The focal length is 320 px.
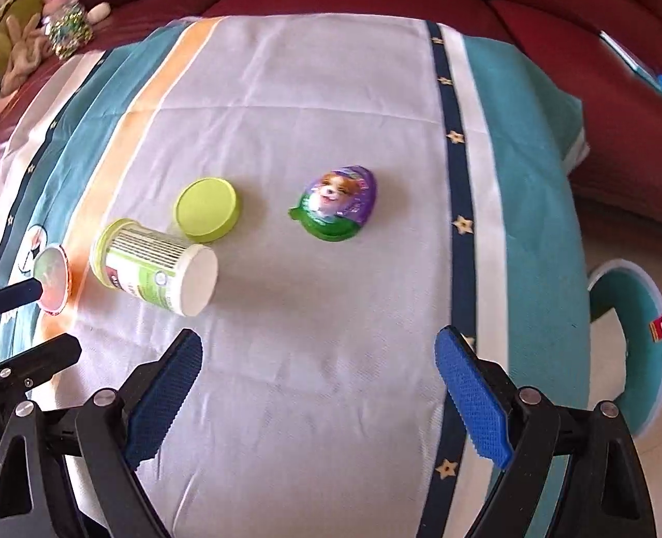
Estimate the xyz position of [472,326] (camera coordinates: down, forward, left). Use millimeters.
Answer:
(41, 205, -99)

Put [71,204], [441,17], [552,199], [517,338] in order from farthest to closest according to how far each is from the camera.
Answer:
[441,17], [71,204], [552,199], [517,338]

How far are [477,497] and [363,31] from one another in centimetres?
49.6

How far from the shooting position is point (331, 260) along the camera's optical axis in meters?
0.225

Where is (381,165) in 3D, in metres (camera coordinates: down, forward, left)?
(-0.084, 0.250, -0.042)

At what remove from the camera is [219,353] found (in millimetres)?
206

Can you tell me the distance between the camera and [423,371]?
0.197 metres

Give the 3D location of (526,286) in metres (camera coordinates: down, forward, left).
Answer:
(0.016, 0.211, -0.149)

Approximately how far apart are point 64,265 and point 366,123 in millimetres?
305

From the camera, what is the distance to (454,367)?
0.327 feet

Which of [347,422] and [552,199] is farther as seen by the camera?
[552,199]

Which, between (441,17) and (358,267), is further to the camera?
(441,17)

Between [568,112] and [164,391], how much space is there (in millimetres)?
553

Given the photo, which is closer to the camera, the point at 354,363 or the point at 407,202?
the point at 354,363

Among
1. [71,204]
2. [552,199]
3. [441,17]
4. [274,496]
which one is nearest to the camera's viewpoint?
[274,496]

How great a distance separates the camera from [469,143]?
25.5 centimetres

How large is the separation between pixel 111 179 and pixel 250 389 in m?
0.251

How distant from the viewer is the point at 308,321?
0.696 feet

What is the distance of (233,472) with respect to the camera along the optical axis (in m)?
0.179

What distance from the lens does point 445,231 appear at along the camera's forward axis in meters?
0.228

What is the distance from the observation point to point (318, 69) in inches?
11.67

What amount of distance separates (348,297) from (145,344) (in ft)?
0.516

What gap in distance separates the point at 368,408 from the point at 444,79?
324 mm
